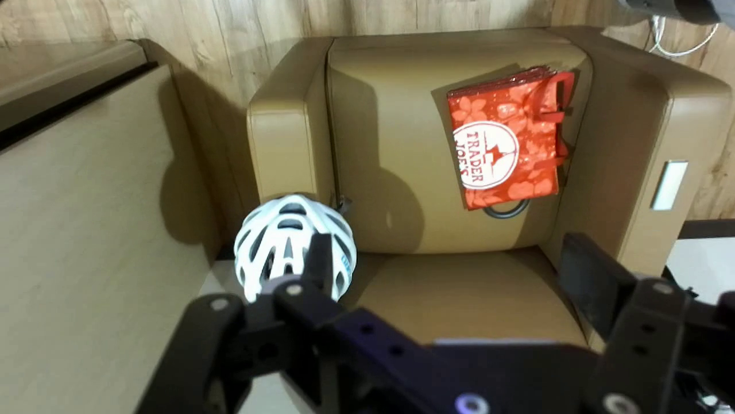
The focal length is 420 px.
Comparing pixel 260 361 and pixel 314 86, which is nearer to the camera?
pixel 260 361

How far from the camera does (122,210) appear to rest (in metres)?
1.037

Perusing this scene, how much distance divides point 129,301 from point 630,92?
1.180 m

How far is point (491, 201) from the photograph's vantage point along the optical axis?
951 millimetres

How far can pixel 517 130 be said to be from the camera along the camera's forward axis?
85.5 cm

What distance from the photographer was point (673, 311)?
0.107m

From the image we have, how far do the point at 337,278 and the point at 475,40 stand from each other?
2.257 feet

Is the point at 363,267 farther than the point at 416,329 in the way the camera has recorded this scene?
Yes

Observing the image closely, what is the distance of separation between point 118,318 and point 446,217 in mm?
816

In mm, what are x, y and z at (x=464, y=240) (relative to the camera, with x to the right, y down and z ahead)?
(241, 83, 1077)

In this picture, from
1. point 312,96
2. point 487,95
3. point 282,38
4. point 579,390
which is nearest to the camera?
point 579,390

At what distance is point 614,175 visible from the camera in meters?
0.794

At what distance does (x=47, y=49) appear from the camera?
3.834 ft

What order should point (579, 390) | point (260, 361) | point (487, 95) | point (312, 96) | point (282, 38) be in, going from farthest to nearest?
point (282, 38)
point (487, 95)
point (312, 96)
point (260, 361)
point (579, 390)

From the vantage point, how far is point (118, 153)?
102.8cm

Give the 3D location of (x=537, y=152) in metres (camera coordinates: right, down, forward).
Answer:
(0.352, -0.117, 0.883)

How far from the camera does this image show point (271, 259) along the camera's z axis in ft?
2.209

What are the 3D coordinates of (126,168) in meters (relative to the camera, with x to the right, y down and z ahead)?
(-0.613, -0.101, 1.061)

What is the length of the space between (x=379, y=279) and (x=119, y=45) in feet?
3.095

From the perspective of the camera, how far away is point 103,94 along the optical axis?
1.015 metres

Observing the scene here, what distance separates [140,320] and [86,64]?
0.639 metres

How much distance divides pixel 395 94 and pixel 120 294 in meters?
0.803
